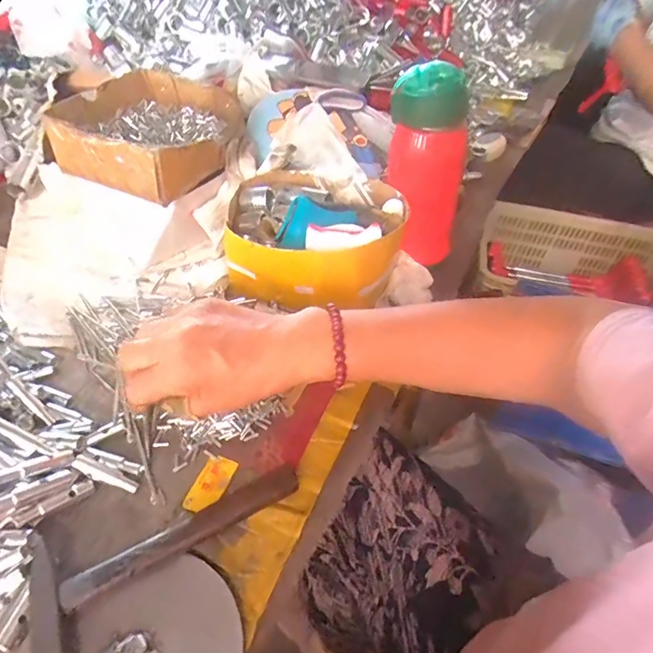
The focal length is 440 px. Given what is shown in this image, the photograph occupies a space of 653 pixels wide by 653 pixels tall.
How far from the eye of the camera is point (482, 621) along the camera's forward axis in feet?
1.357

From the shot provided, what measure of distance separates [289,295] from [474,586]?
0.336 metres

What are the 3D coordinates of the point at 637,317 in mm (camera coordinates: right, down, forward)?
(208, -6, 296)

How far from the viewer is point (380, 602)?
17.47 inches

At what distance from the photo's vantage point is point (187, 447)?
360 millimetres

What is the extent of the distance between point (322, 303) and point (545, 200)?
106.3cm

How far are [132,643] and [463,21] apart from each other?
140.5cm

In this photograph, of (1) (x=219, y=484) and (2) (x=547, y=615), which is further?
(1) (x=219, y=484)

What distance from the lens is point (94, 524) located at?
318 mm

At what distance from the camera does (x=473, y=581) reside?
0.431 meters

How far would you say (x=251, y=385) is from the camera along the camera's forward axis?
0.317 meters

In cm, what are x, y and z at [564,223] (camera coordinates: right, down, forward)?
(64.9, -28.0, 120.9)

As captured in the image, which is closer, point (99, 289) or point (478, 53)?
point (99, 289)

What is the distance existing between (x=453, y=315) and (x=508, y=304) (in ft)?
0.170

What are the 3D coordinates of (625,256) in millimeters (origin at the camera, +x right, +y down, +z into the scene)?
(805, -190, 1195)

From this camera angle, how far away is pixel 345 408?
1.271 feet

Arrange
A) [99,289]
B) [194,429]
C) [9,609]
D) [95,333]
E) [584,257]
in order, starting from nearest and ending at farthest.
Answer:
[9,609], [194,429], [95,333], [99,289], [584,257]

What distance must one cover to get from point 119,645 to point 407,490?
0.295 m

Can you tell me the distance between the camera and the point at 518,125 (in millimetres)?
821

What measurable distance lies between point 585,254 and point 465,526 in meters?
1.033

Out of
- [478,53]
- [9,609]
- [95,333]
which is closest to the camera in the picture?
[9,609]

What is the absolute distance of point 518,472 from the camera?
721 millimetres

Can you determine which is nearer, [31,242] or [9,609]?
[9,609]
